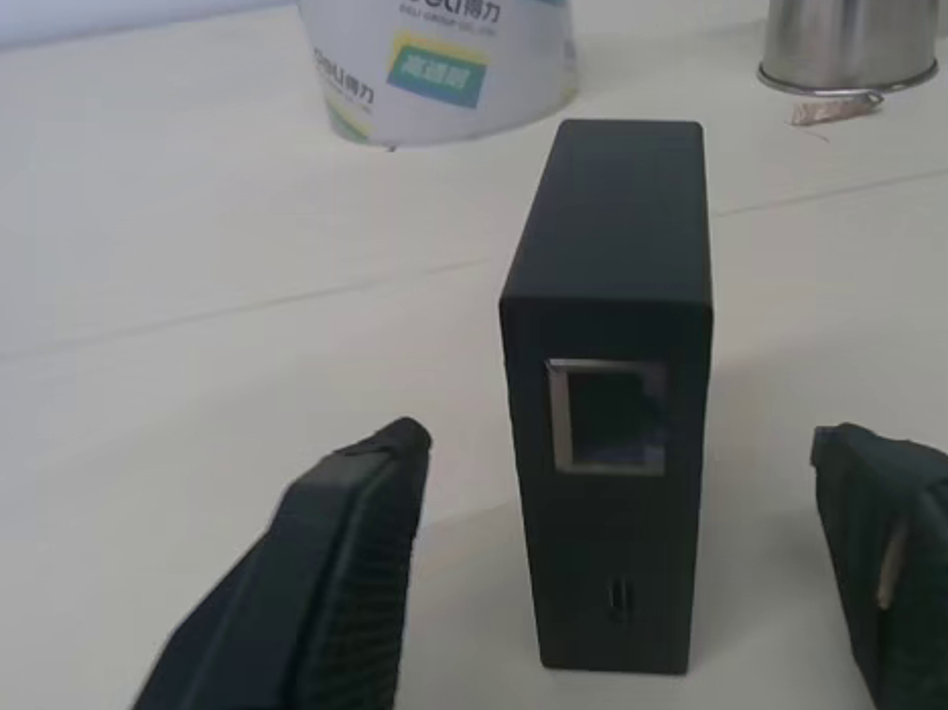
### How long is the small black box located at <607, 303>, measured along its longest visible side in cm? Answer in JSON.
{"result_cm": 7.7}

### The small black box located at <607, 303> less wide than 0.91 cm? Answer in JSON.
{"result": false}

